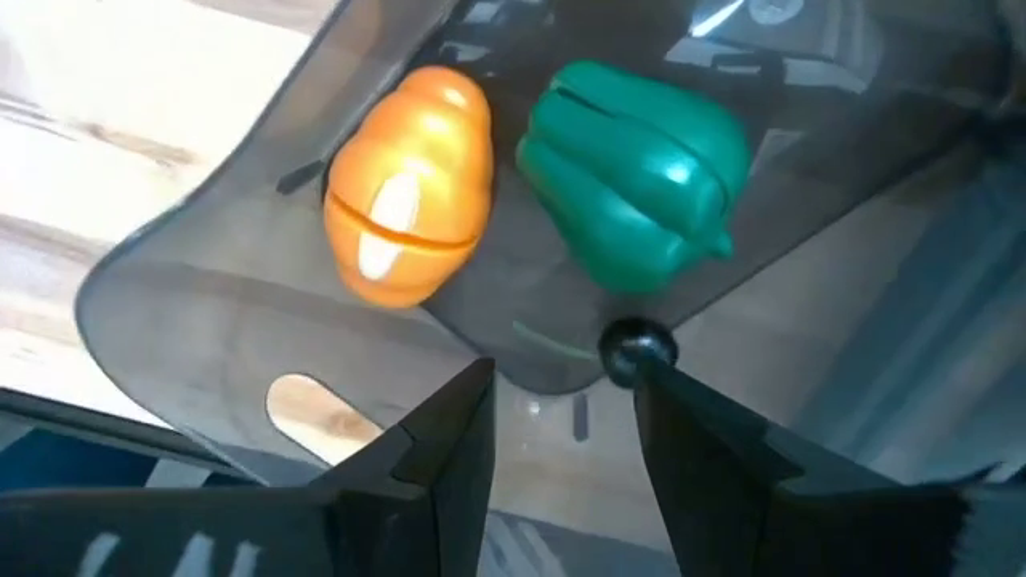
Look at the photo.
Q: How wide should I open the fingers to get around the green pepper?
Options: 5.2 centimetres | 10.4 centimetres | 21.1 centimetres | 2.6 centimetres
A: 5.2 centimetres
